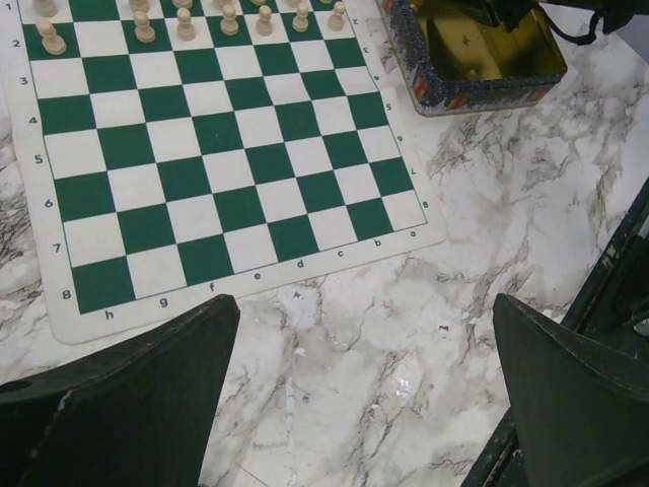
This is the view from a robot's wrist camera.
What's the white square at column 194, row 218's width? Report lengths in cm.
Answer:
4 cm
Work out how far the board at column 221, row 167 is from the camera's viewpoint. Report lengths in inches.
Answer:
15 in
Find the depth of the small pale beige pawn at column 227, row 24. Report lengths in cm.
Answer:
42 cm
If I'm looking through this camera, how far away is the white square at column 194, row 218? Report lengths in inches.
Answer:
14 in
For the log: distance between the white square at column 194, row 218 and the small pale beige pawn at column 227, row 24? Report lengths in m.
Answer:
0.20 m
